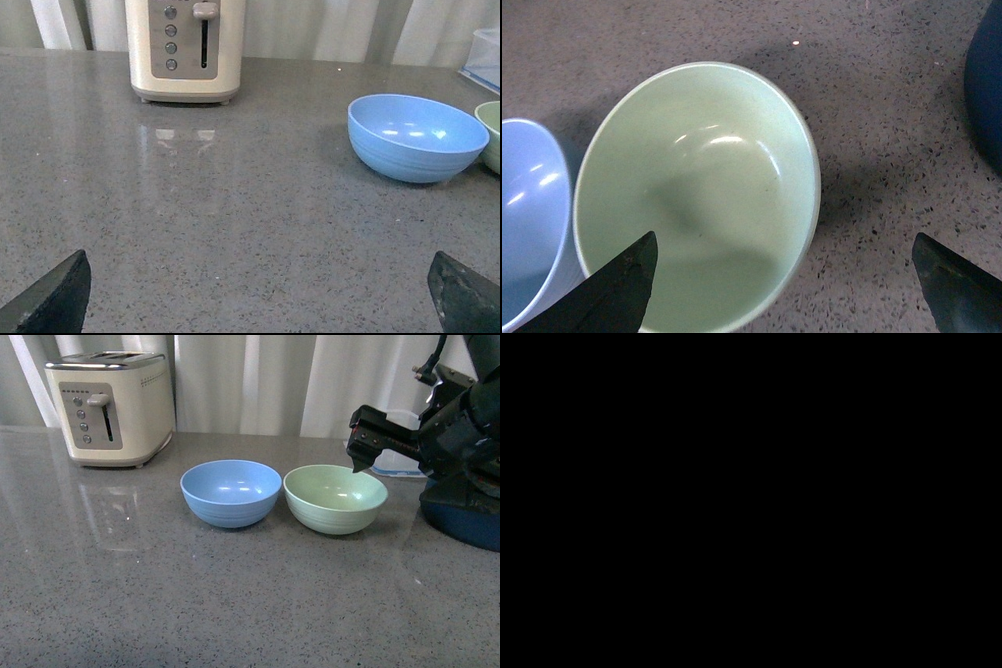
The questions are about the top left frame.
<question>In 3D, how far are the fingertips from the blue bowl seen at (418, 137)?</question>
<answer>17.3 inches</answer>
